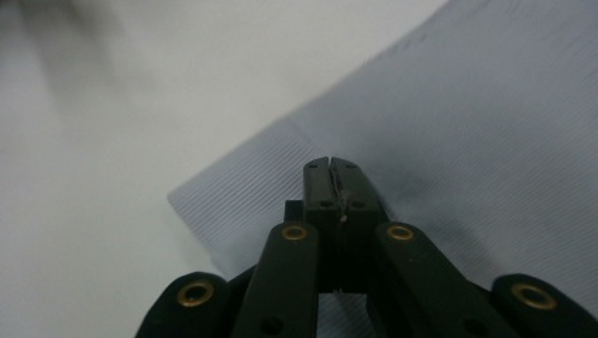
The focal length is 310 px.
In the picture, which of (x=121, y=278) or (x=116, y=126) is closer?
(x=121, y=278)

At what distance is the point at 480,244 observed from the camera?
103 millimetres

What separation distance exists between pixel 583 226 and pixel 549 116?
0.178 ft

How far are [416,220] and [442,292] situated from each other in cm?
6.5

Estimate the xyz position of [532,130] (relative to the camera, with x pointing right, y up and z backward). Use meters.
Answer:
(0.100, 0.016, -0.131)

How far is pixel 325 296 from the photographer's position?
90mm

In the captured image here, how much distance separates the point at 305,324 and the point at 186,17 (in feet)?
0.72

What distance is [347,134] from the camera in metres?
0.15

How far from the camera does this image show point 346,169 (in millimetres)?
100

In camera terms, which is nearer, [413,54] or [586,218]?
[586,218]

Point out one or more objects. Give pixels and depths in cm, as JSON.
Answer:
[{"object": "ribbed cloth", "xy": [495, 106], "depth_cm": 14.2}]

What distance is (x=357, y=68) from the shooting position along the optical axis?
17.1 cm

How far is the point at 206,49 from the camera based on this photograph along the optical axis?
0.627ft

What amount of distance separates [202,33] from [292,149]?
0.382ft

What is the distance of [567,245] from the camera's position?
0.10m

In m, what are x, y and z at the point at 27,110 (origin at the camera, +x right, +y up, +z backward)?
(-0.161, 0.035, -0.181)

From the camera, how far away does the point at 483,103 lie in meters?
0.14

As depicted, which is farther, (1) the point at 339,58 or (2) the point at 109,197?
(1) the point at 339,58
